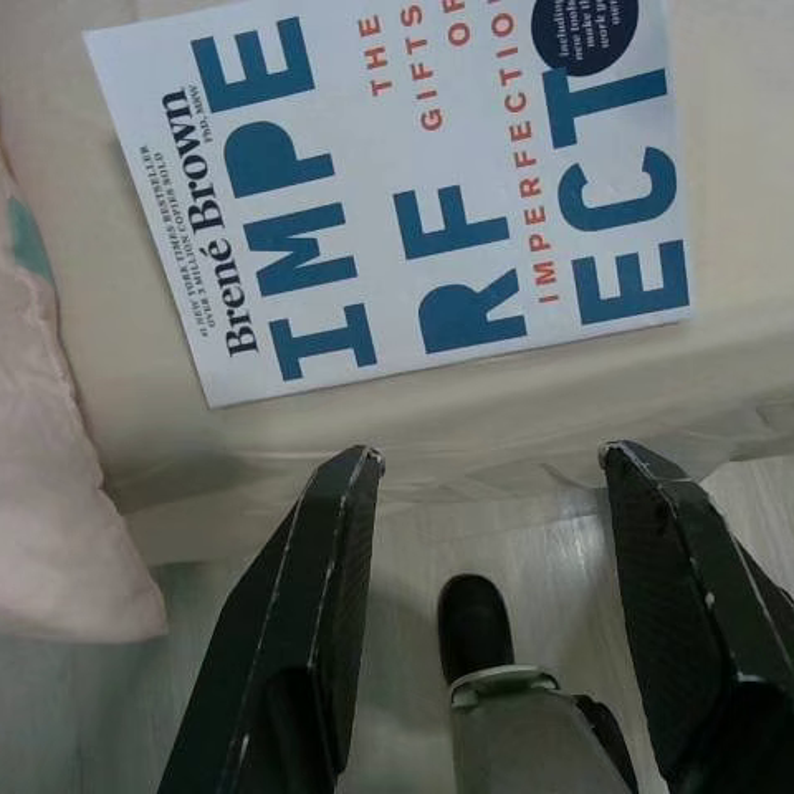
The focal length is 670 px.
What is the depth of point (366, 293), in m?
0.27
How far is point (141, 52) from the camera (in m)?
0.24
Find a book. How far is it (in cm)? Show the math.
Position in the image: (389, 186)
Endpoints: (147, 219), (674, 122)
Span in pixels = √((674 - 147)² + (219 - 122)²) = 536 px
Actual span ≈ 20.3 cm
Depth = focal length × actual span / span in pixels = 670 × 20.3 / 536 = 25.4 cm
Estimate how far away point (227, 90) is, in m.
0.25
